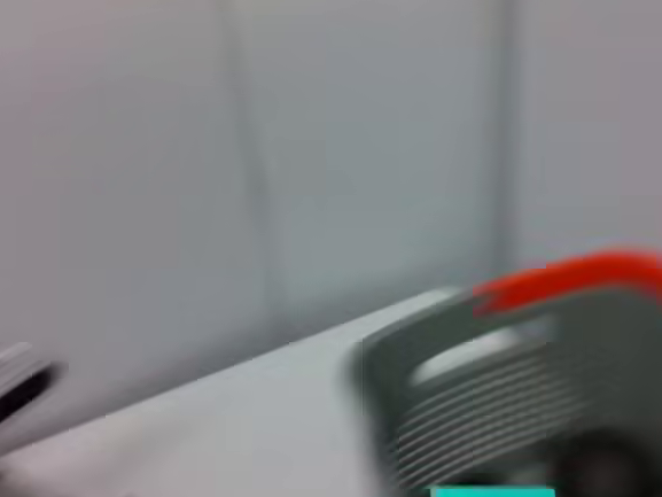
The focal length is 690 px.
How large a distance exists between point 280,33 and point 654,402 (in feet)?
1.556

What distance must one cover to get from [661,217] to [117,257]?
52.5 centimetres

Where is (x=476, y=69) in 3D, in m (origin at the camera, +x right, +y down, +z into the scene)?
(0.162, -0.199, 0.776)

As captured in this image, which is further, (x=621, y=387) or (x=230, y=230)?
(x=230, y=230)

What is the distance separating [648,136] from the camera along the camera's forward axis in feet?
1.926

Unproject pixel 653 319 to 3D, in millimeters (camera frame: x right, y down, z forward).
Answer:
(252, 56, 547)

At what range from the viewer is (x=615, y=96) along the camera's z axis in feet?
2.037

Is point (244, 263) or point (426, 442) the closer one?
point (426, 442)

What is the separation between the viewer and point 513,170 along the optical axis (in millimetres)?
852

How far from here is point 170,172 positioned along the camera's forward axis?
0.711m

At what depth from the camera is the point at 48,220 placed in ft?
2.259

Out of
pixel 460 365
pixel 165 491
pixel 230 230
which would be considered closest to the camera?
pixel 460 365

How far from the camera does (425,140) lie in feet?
2.622

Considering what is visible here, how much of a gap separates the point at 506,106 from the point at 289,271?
317 millimetres

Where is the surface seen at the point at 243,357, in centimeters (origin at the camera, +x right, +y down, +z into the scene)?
(-10.5, 13.2, 83.9)

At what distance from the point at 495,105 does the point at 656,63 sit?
0.259m

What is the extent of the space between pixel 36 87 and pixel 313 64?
0.263m

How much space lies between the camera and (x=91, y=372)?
78.1 cm

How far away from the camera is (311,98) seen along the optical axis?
72.7cm

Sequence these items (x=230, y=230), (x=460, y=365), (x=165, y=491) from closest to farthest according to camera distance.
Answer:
(x=460, y=365)
(x=165, y=491)
(x=230, y=230)

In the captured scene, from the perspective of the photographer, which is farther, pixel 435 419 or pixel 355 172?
pixel 355 172

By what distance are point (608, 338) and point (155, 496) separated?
427mm

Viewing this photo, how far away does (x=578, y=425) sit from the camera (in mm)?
594
